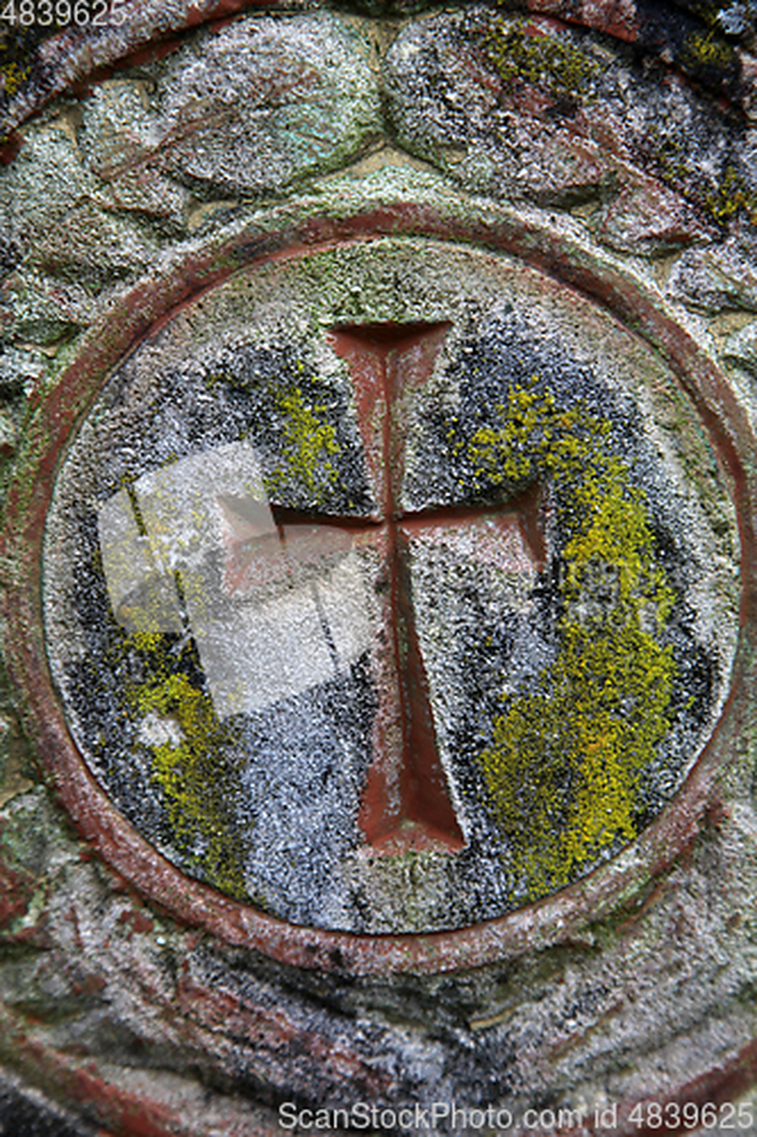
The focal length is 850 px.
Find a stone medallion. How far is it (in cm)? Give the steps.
Pixel: (392, 585)
Endpoints: (57, 687), (719, 483)
Size in the image = √((719 − 57)² + (687 − 483)²) = 693 px
Actual size ≈ 24.5 cm
Depth = focal length × actual size ÷ size in the image = 850 × 24.5 ÷ 693 = 30.1 cm
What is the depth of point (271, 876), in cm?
30.8
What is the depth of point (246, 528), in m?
0.300
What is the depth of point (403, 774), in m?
0.312
